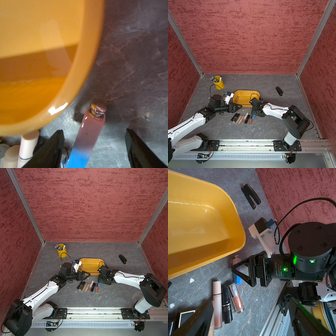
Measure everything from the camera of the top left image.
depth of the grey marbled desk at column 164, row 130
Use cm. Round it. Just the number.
9
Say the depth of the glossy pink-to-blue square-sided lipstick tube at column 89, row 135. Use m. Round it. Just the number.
0.09
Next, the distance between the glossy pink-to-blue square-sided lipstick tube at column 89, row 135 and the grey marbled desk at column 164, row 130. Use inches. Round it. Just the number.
3
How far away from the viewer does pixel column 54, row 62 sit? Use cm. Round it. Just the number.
10
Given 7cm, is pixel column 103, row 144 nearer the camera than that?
no
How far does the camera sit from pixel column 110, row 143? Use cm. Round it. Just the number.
11
